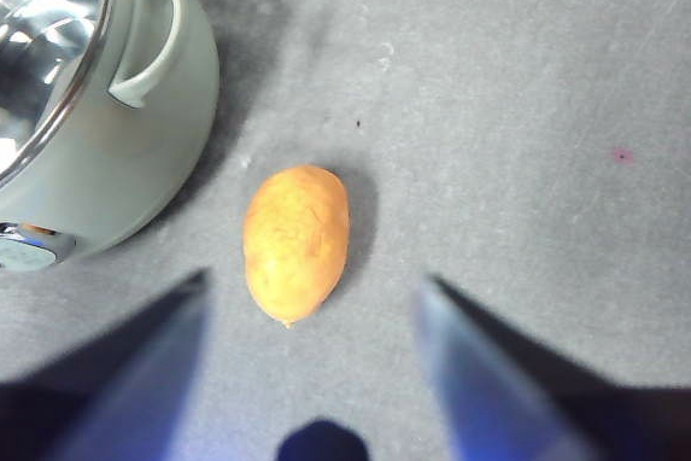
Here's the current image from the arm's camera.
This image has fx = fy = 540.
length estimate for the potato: 90 millimetres
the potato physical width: 63 millimetres
